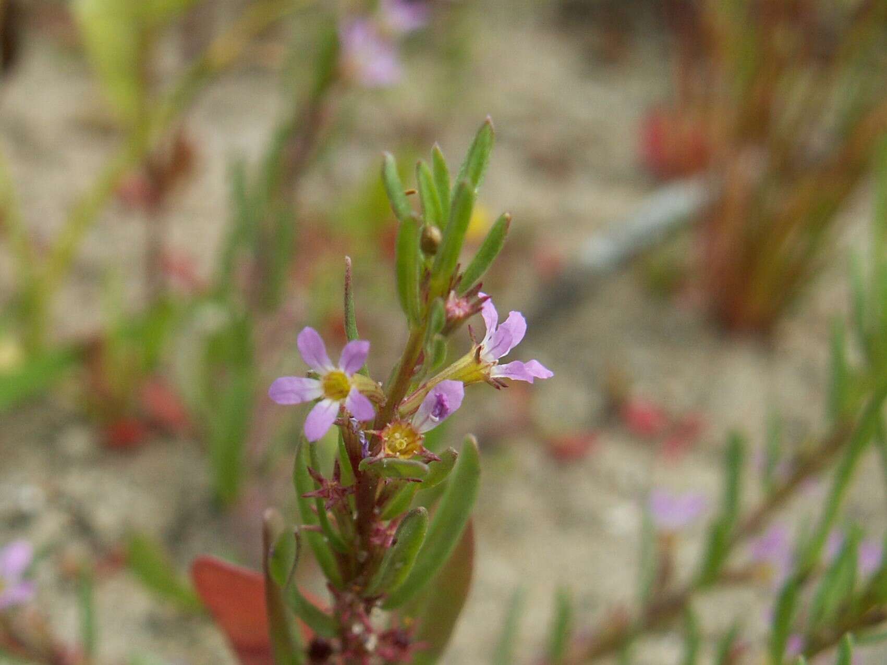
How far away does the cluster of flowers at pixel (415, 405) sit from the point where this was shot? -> 3.5 inches from the camera.
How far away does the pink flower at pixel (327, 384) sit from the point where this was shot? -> 3.4 inches from the camera.
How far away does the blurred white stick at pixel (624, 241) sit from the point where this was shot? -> 8.7 inches from the camera.
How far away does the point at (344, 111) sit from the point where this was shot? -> 6.5 inches from the camera.
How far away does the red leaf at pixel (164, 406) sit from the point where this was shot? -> 7.3 inches from the camera.
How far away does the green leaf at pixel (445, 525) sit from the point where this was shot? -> 3.8 inches from the camera.
